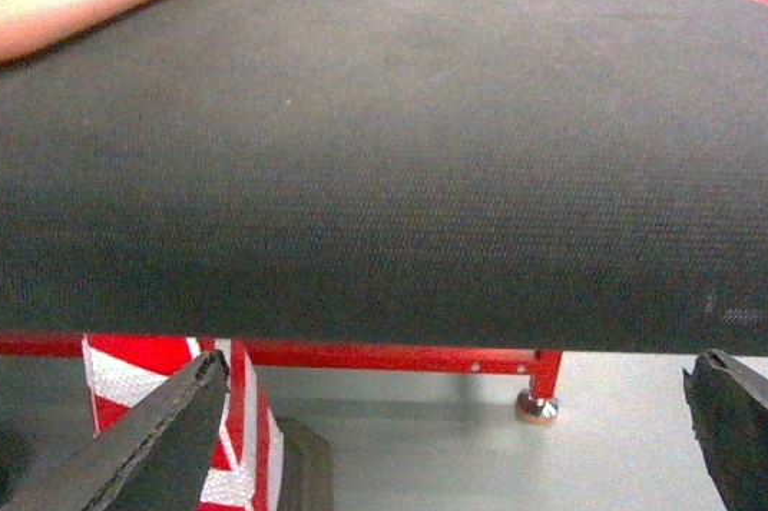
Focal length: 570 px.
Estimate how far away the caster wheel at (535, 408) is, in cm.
105.7
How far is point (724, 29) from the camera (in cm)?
35.2
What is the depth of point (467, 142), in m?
0.20
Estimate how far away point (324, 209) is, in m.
0.18
